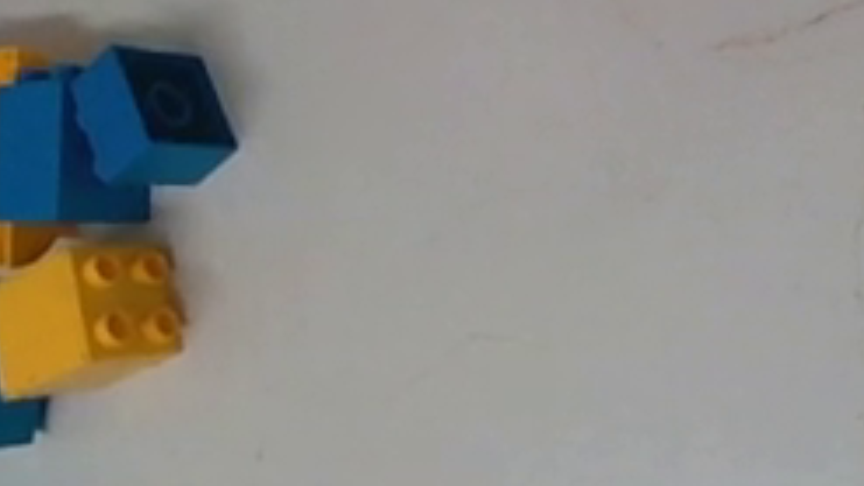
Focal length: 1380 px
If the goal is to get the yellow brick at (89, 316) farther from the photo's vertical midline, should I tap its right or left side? right
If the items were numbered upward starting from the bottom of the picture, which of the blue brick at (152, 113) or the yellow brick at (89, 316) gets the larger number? the blue brick
